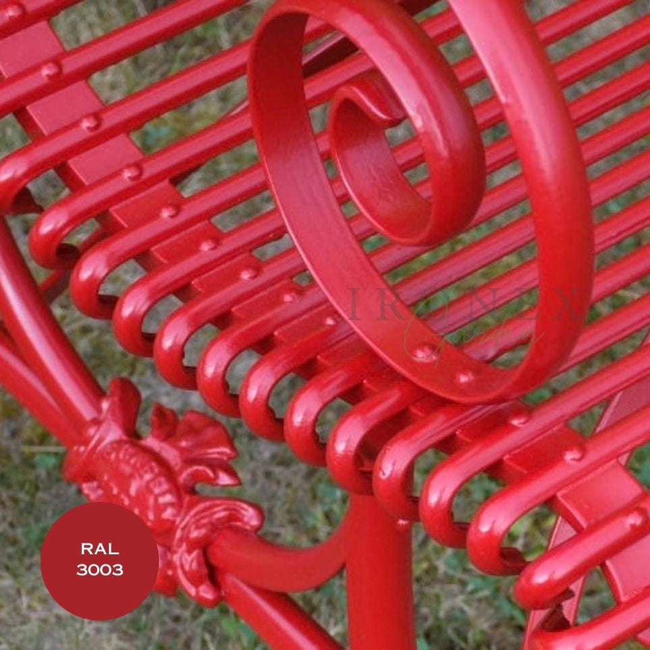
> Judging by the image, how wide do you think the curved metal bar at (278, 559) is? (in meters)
0.02
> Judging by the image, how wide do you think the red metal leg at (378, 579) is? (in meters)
0.03
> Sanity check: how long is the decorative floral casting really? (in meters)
0.11
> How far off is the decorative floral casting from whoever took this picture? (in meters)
1.29
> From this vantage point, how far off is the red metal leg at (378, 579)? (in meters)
1.21
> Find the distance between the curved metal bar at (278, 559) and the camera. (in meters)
1.25
